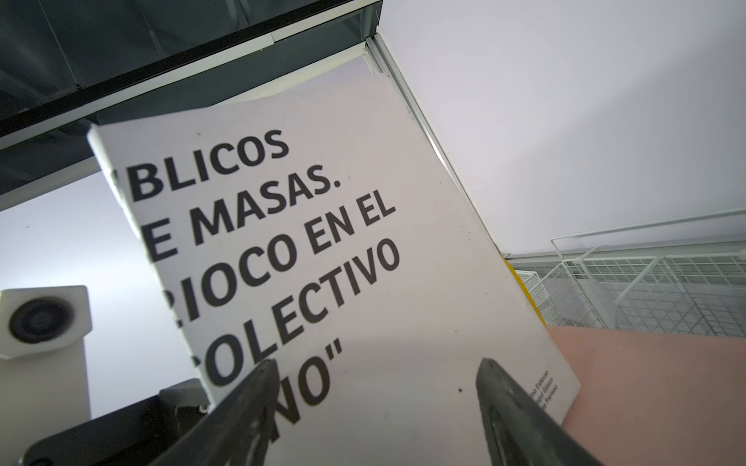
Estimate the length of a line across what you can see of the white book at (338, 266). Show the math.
True size ~ 14.9 cm
Opposite edges: (191, 357), (460, 192)
Size in pixels = sqrt((460 - 191)**2 + (357 - 192)**2) = 316 px
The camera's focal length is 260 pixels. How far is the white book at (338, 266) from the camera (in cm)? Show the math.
Depth = focal length * true size / size in pixels = 260 * 14.9 / 316 = 12.3 cm
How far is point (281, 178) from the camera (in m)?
0.123
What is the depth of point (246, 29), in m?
1.640
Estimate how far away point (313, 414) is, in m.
0.099
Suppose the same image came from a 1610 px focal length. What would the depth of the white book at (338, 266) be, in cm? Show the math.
Depth = focal length * true size / size in pixels = 1610 * 14.9 / 316 = 75.9 cm
